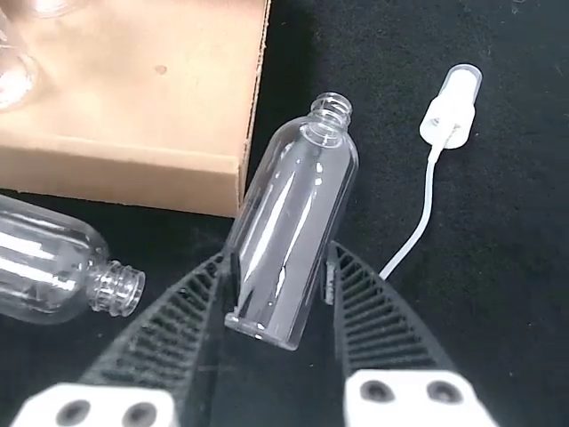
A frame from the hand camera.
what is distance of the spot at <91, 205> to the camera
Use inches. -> 7.4 in
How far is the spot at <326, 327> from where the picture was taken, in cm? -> 17.5 cm
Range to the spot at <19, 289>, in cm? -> 15.0 cm
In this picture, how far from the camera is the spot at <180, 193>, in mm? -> 166 mm
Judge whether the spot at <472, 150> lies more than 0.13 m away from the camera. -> Yes
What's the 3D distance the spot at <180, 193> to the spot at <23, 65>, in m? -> 0.116 m
